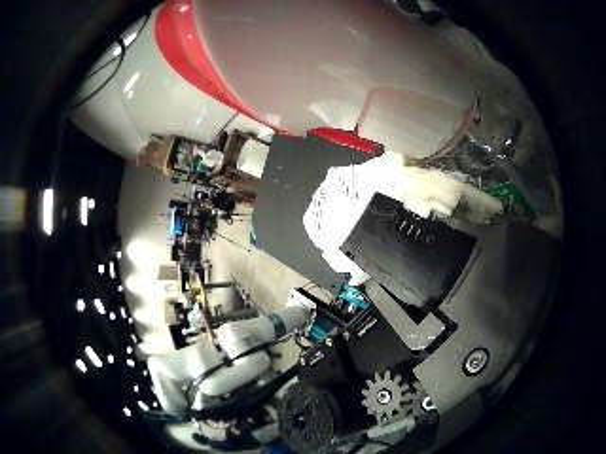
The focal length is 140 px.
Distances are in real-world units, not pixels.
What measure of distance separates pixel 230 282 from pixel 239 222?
45.41 inches

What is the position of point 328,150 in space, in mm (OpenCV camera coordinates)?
(94, -249, 449)

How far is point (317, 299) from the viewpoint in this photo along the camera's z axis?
515mm

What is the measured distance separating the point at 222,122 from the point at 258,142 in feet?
1.72

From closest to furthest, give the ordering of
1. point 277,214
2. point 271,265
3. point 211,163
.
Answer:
point 277,214 < point 211,163 < point 271,265

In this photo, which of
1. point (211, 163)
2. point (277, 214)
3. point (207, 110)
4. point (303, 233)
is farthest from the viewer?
point (211, 163)

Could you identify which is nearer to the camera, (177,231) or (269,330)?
(269,330)

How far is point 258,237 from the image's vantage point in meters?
0.67

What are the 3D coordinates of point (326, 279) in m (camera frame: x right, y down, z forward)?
(0.075, 0.160, 0.399)

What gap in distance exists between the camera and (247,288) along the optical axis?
2166mm

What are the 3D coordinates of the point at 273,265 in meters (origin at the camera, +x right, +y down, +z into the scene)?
(-0.343, 0.529, 1.760)

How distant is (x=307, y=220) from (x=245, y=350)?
41.3 centimetres

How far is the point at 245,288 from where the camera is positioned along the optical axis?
221.4 centimetres

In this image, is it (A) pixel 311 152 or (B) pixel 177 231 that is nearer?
(A) pixel 311 152

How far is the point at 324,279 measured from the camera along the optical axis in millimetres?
404

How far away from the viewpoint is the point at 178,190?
4.04 metres

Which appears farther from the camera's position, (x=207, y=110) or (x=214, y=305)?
(x=214, y=305)

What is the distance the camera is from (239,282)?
93.37 inches

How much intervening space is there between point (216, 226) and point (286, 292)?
3.20 m

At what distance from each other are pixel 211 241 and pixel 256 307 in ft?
10.04

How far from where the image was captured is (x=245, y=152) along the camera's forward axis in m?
1.14

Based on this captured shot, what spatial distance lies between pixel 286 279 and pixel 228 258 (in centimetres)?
189.7

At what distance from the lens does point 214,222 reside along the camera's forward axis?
388.2 cm
